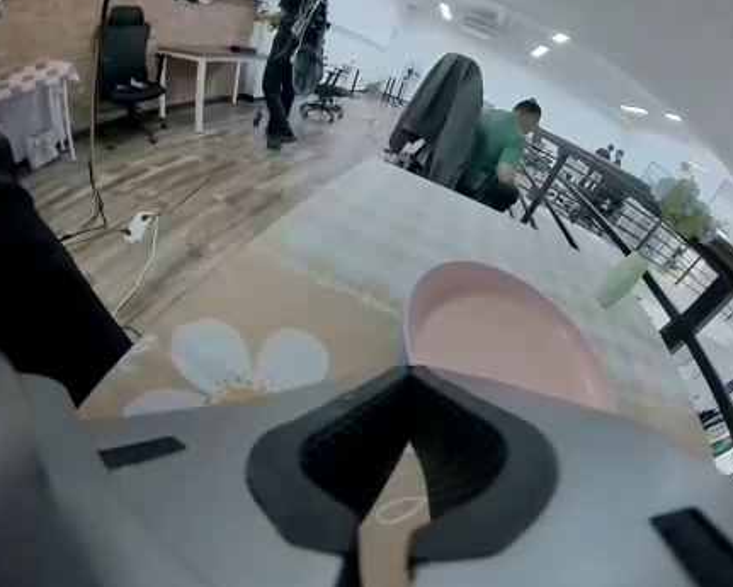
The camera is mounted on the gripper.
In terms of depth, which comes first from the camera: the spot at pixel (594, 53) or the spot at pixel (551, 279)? The spot at pixel (551, 279).
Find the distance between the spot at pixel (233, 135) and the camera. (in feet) Approx. 7.4 feet.
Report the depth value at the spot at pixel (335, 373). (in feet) Approx. 0.8 feet.
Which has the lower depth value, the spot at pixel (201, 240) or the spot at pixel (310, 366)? The spot at pixel (310, 366).
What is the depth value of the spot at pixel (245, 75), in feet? Approx. 9.2 feet.
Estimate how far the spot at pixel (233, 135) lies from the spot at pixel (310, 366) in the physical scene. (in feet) Approx. 9.7 feet.
